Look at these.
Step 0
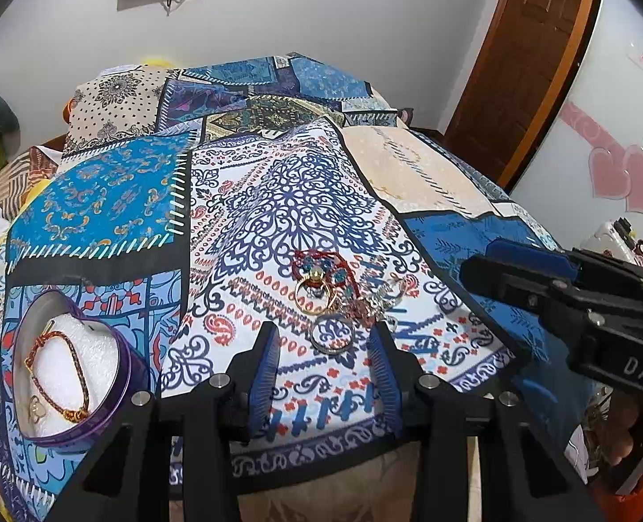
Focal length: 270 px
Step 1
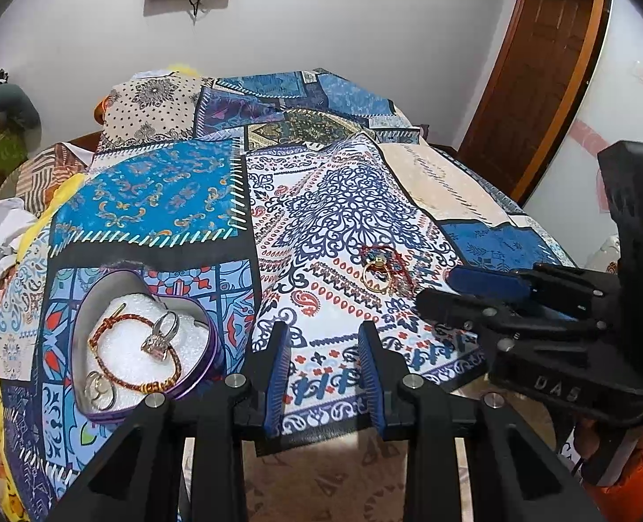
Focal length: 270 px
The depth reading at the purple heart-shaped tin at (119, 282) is 14 centimetres.
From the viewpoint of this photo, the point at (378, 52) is 125 centimetres away.
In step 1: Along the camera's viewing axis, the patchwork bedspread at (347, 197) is 22 centimetres out.
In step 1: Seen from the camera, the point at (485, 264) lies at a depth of 19 centimetres.
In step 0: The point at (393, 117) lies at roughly 54 centimetres from the camera.
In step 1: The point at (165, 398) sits 7 centimetres from the camera.
